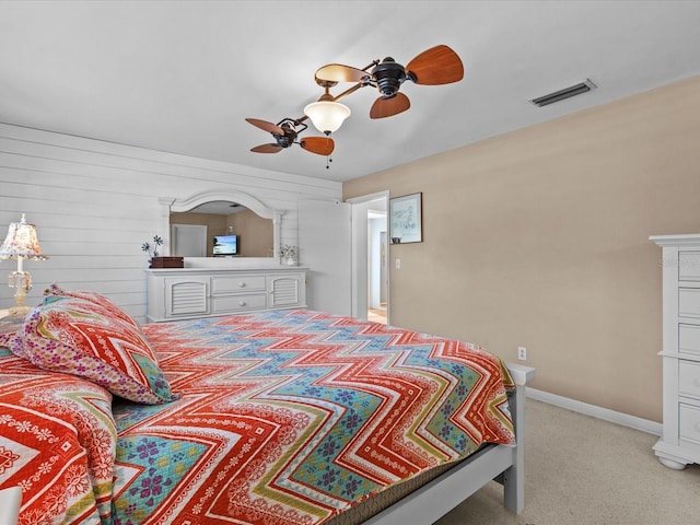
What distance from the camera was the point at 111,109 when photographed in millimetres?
2912

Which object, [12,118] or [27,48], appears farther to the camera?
[12,118]

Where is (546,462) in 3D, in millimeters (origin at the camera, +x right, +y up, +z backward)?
(1179, -1199, -2156)

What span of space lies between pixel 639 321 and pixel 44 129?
207 inches

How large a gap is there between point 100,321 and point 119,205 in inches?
119

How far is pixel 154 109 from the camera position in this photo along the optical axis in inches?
115

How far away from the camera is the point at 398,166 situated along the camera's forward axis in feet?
15.1

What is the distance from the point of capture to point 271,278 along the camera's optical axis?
4410 millimetres

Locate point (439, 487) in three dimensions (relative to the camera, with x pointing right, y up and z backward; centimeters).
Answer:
(34, -87, -138)

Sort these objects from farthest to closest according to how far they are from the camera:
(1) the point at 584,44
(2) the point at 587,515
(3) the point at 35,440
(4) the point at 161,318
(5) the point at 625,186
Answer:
(4) the point at 161,318 → (5) the point at 625,186 → (1) the point at 584,44 → (2) the point at 587,515 → (3) the point at 35,440

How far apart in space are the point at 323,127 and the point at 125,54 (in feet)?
4.10

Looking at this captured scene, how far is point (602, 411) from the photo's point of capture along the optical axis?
277cm

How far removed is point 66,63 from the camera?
88.5 inches

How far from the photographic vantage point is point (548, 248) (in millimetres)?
3127

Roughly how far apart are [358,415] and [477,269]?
113 inches

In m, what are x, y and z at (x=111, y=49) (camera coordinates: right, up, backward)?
(-1.41, 1.25, -2.11)

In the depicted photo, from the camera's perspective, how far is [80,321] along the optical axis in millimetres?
1131

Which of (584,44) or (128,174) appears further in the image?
(128,174)

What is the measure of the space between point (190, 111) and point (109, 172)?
1406mm

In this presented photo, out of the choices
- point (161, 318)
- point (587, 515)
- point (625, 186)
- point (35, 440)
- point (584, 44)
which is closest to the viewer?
point (35, 440)

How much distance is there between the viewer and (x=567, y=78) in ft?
7.93

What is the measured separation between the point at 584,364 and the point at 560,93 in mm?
2103
